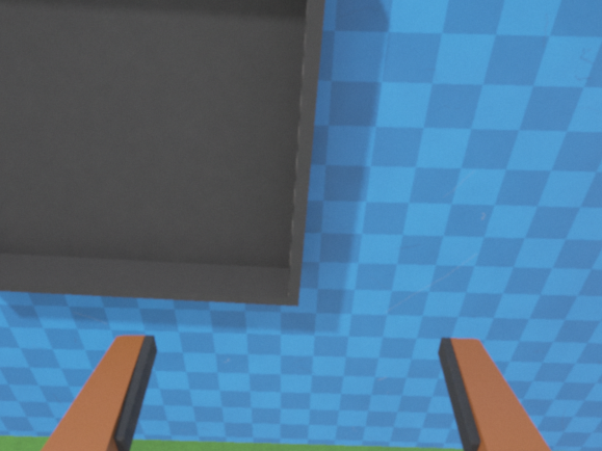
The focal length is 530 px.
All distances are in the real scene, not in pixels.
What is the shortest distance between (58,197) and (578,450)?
0.432 m

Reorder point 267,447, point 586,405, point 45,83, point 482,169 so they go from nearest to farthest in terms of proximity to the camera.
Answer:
point 45,83
point 482,169
point 586,405
point 267,447

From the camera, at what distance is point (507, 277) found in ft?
1.015

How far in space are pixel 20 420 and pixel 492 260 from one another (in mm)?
372

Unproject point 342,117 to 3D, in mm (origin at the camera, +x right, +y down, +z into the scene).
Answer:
(19, -49, 244)

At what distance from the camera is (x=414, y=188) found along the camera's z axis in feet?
0.883

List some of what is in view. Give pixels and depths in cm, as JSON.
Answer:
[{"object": "tray", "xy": [138, 131], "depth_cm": 24.6}]

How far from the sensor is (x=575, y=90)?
0.234m

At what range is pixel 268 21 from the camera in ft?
0.697

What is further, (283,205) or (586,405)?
(586,405)

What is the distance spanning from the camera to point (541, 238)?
0.950ft

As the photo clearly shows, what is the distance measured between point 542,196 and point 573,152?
0.090 ft

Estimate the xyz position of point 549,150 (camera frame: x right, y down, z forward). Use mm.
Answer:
(117, -36, 254)

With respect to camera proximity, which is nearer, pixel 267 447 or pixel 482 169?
pixel 482 169

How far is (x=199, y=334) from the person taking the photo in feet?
1.134

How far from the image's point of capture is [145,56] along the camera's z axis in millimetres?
222

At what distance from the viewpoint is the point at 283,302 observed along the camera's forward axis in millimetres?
287

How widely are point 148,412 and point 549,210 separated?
1.034 feet
